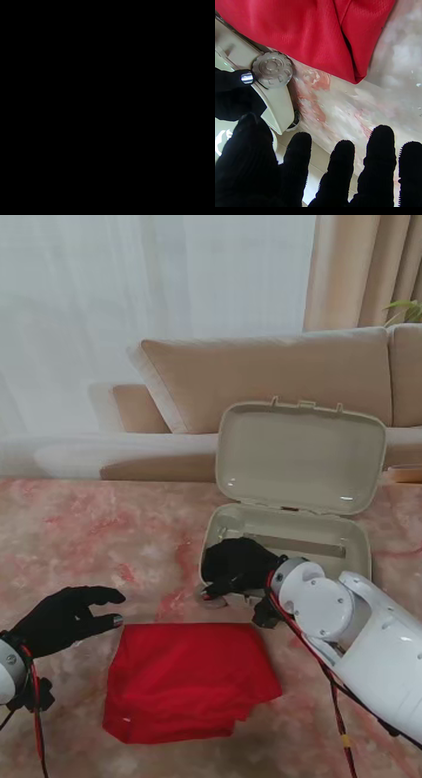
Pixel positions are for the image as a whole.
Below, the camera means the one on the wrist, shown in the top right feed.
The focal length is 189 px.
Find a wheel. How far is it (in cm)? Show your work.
Location: (273, 69)
Endpoints: (265, 53), (280, 86)
Span in the image = √((280 - 265)² + (86 - 53)²) = 36 px
Actual span ≈ 5.4 cm
Distance = focal length × actual span / span in the image = 189 × 5.4 / 36 = 28.4 cm
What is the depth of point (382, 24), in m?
0.128
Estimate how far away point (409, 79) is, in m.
0.154
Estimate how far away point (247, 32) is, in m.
0.203
